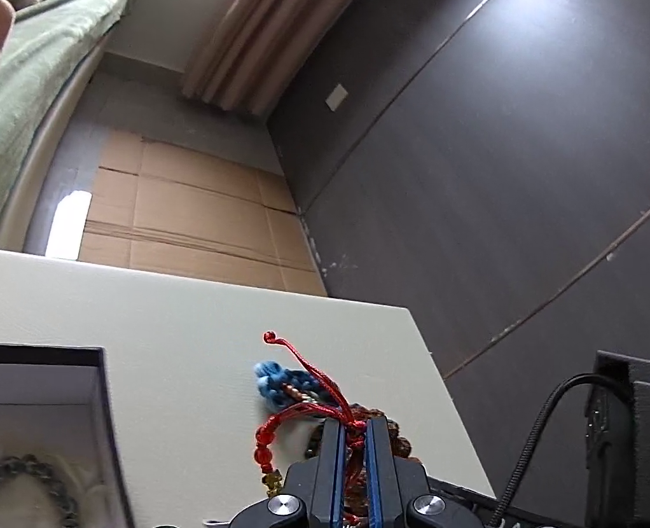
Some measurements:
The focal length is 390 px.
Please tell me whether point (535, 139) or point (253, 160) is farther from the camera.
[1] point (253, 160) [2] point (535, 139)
1
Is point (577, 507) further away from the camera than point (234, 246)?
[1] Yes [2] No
2
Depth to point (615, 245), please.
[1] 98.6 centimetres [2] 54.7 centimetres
2
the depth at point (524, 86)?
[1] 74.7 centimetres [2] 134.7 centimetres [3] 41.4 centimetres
1
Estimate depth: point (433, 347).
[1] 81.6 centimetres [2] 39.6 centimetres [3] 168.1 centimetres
1
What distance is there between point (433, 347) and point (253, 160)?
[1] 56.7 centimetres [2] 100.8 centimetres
2
